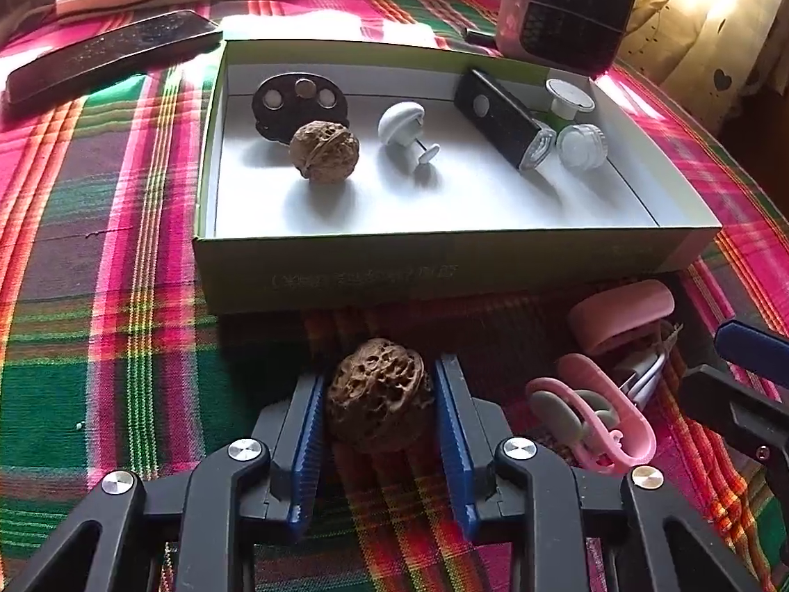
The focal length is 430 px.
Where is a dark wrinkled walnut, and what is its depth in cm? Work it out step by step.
Location: (380, 393)
Opposite edges: (360, 451), (405, 348)
Span in the image = sqrt((405 - 360)^2 + (451 - 348)^2) = 112 px
Physical span: about 2.9 cm
Distance from the camera = focal length * physical span / span in the image = 430 * 2.9 / 112 = 11.1 cm
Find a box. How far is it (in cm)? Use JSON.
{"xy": [253, 192], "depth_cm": 17.1}
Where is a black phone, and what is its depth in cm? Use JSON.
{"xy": [168, 38], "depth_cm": 24.1}
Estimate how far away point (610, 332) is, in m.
0.14
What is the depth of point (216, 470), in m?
0.07
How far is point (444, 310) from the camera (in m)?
0.15
